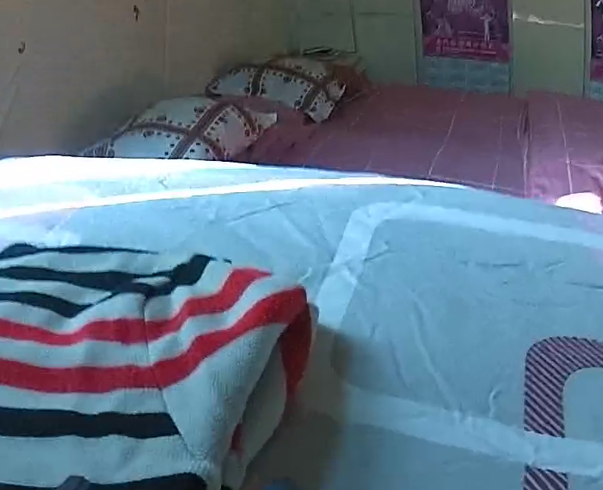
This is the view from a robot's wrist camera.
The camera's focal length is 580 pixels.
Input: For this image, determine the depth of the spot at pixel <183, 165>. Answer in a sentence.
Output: From where the picture was taken, the spot at pixel <183, 165> is about 64.7 cm away.
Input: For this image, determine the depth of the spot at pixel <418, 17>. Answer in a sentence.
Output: From where the picture was taken, the spot at pixel <418, 17> is about 242.2 cm away.
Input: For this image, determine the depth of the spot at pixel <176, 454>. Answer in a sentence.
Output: From where the picture was taken, the spot at pixel <176, 454> is about 21.2 cm away.
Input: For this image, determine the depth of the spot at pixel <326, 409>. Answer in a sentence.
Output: From where the picture was taken, the spot at pixel <326, 409> is about 30.0 cm away.
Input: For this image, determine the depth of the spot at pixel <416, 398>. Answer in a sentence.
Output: From where the picture was taken, the spot at pixel <416, 398> is about 30.6 cm away.
